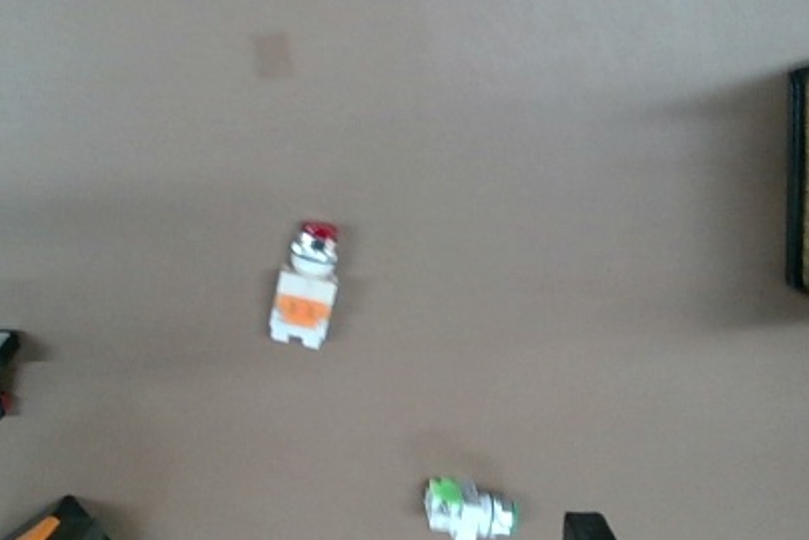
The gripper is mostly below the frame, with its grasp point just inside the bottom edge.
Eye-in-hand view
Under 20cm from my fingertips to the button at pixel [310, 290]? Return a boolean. False
